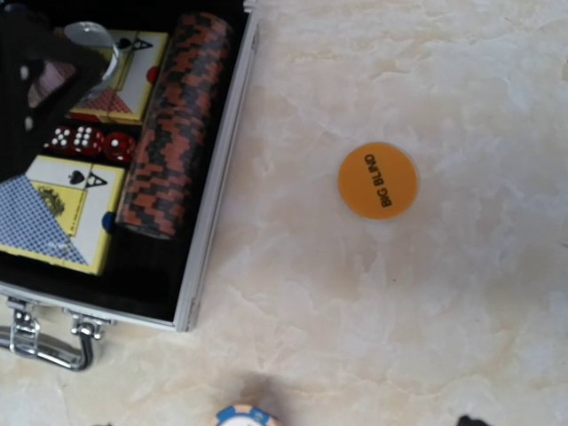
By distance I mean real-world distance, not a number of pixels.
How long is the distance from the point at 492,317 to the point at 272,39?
0.767 feet

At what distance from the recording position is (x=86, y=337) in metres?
0.240

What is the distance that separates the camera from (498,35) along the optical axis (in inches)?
11.84

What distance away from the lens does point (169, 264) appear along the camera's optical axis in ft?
0.822

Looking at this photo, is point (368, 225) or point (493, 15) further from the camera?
point (493, 15)

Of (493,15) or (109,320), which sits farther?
(493,15)

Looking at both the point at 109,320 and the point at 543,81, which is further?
the point at 543,81

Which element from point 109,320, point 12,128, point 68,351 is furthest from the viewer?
point 68,351

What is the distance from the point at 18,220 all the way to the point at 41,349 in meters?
0.081

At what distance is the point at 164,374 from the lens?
0.839ft

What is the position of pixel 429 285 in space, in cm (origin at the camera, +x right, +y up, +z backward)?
(8.9, -4.3, -26.0)

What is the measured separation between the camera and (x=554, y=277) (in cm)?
25.6

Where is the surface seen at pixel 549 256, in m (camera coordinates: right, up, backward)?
(0.170, -0.028, -0.260)

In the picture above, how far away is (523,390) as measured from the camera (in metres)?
0.241

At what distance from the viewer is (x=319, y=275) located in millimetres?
266

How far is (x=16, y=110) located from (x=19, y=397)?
0.194m

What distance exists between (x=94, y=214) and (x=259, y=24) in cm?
17.5

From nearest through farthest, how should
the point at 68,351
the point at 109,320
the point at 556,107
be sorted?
1. the point at 109,320
2. the point at 68,351
3. the point at 556,107

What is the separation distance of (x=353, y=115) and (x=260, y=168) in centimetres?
7.0

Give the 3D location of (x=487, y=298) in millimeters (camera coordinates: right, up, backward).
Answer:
(125, -52, -256)

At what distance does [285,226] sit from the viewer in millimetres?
274

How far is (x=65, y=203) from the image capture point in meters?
0.258
